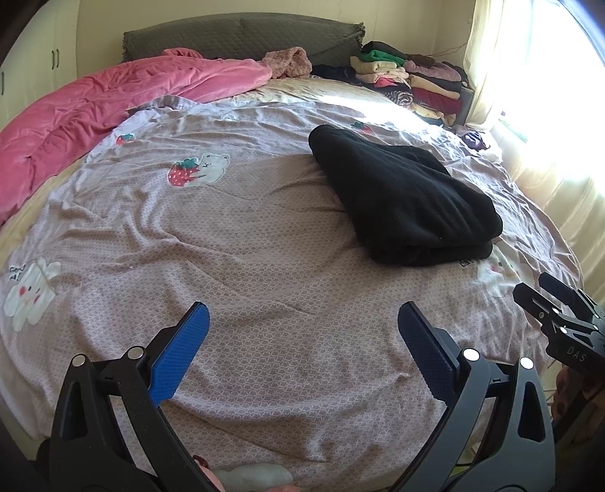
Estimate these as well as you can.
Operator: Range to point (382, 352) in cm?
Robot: ~15.3 cm
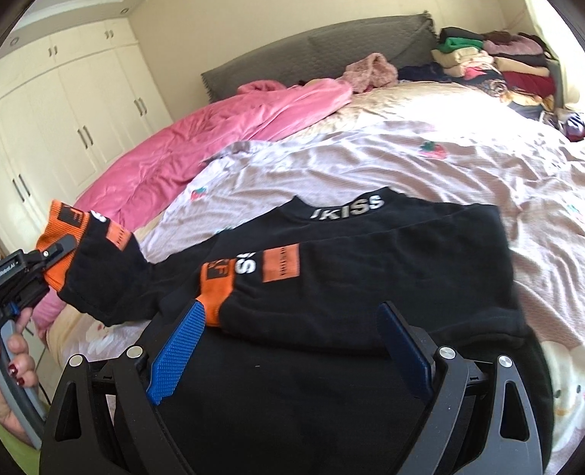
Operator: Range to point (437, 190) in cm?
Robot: ~27.0 cm
